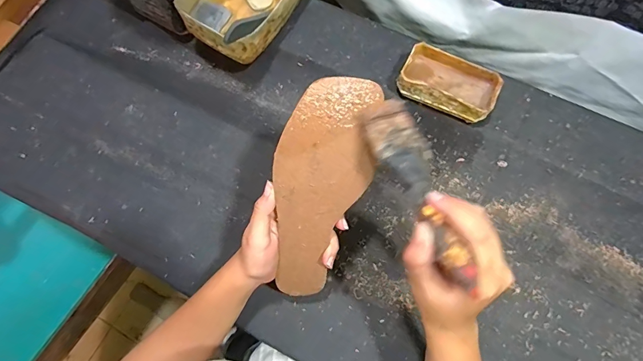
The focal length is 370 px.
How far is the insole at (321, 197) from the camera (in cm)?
34.3
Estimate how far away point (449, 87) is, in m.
0.485
